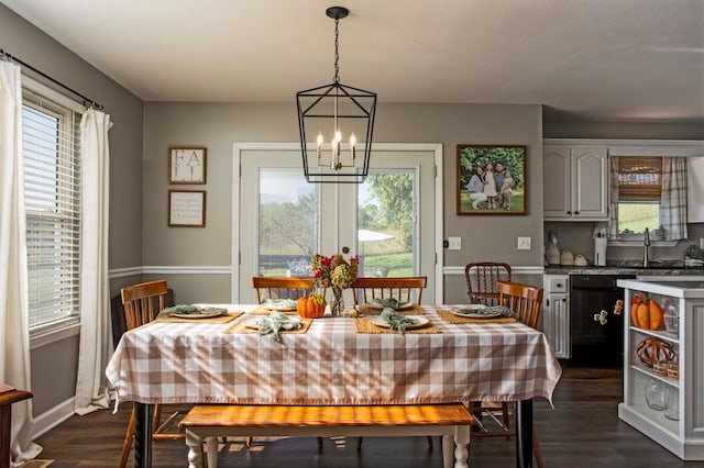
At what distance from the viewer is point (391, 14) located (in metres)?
2.76

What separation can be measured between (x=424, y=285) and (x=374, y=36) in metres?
1.60

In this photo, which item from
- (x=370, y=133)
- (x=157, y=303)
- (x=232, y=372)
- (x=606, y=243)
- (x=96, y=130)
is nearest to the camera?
(x=232, y=372)

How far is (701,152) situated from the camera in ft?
16.4

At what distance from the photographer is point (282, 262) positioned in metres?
4.54

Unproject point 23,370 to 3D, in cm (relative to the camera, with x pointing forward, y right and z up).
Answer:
(263, -177, -74)

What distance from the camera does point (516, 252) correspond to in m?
4.59

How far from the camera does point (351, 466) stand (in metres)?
2.51

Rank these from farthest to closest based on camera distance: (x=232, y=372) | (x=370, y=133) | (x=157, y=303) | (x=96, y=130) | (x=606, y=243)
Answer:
(x=606, y=243)
(x=157, y=303)
(x=96, y=130)
(x=370, y=133)
(x=232, y=372)

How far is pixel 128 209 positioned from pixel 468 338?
3280 millimetres

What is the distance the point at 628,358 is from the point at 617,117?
290 centimetres

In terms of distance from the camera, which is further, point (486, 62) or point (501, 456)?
point (486, 62)

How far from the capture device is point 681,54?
333 cm

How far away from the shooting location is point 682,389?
262 centimetres

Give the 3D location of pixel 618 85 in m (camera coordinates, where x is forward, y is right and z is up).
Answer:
(3.99, 2.19, 1.22)

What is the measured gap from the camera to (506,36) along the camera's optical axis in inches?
120

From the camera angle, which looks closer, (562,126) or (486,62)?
(486,62)

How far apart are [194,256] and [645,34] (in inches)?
153

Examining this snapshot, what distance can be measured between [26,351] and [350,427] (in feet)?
6.21

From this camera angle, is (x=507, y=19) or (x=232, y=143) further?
(x=232, y=143)

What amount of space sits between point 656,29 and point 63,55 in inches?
148

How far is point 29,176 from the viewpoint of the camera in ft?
9.70

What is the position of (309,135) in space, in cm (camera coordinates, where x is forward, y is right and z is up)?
(448, -39, 91)
